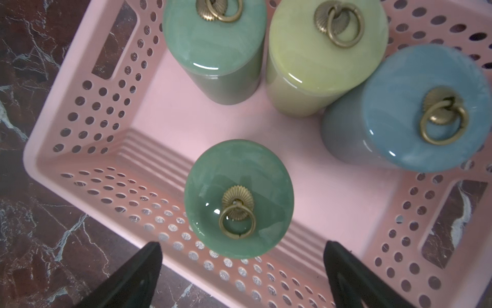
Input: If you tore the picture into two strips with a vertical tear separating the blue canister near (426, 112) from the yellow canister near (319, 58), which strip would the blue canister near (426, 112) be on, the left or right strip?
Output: right
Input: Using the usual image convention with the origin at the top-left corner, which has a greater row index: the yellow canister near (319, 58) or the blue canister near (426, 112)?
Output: the blue canister
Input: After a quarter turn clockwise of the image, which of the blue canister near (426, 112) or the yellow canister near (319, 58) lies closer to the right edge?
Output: the yellow canister
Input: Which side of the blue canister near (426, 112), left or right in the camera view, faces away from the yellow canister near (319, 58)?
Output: right
